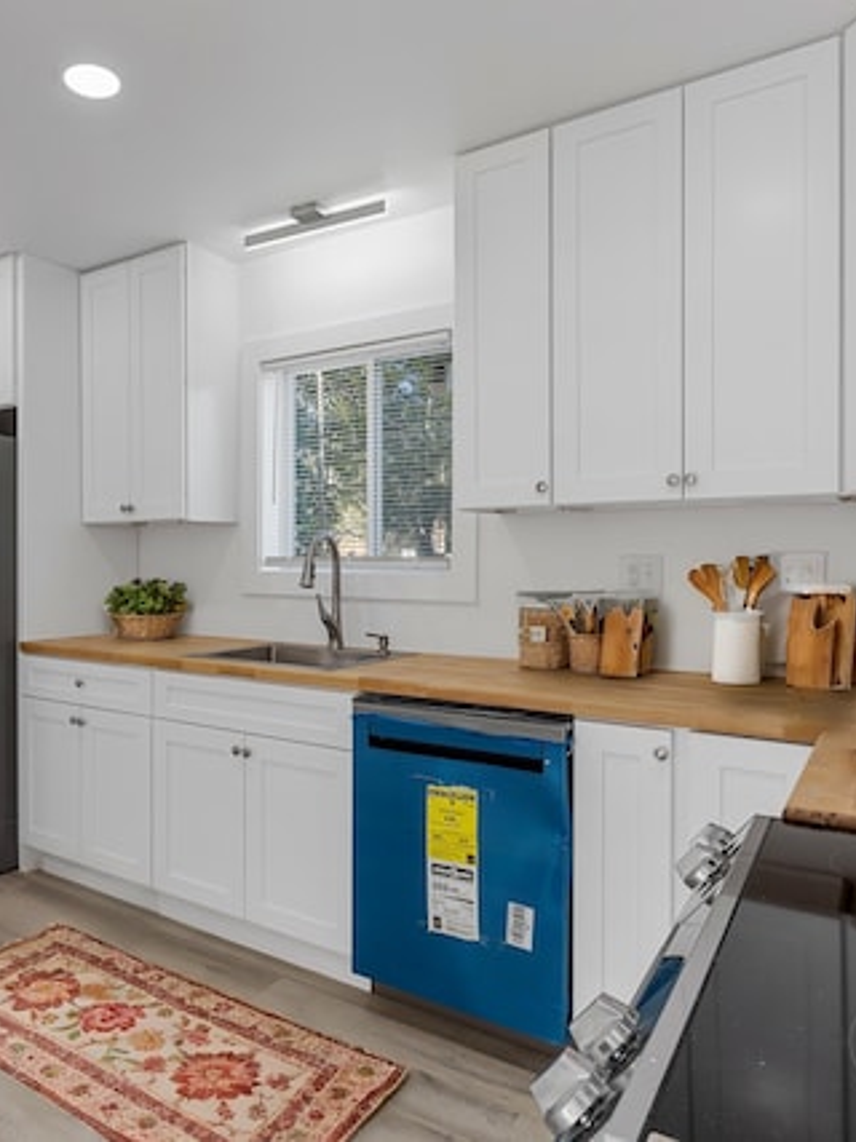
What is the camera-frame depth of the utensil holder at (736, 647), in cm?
226.6
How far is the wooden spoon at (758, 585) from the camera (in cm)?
235.0
